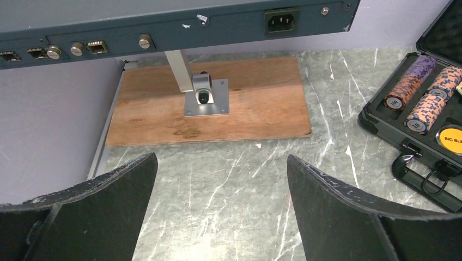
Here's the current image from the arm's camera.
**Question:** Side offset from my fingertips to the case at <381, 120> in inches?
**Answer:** right by 11.2

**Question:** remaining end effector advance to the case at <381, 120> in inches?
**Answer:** 8.4

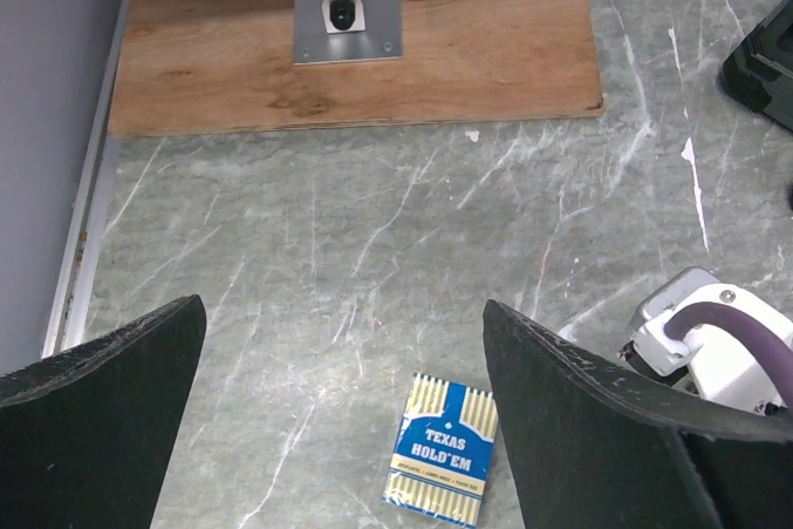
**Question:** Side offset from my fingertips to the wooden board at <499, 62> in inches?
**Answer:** right by 4.9

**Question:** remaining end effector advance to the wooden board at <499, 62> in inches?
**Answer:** 13.0

